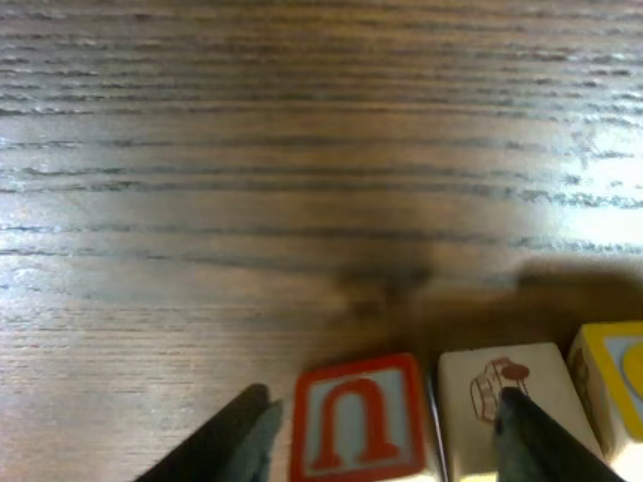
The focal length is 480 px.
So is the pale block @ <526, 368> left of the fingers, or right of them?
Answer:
To bring the tool in line with the pale block @ <526, 368>, nudge it right.
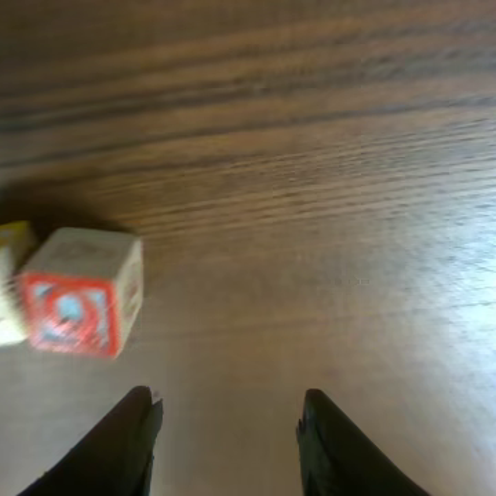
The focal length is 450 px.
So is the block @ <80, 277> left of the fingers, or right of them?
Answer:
To bring the tool in line with the block @ <80, 277>, nudge it left.
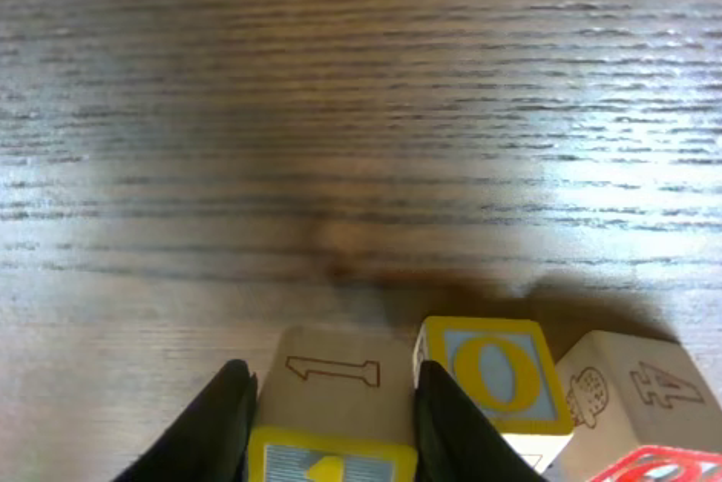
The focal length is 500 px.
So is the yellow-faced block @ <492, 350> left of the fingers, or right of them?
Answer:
To bring the tool in line with the yellow-faced block @ <492, 350>, nudge it right.
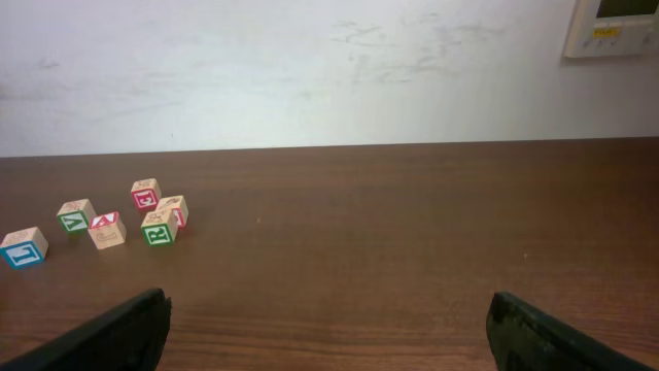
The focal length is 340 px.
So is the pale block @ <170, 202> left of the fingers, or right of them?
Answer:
To bring the tool in line with the pale block @ <170, 202>, nudge it left.
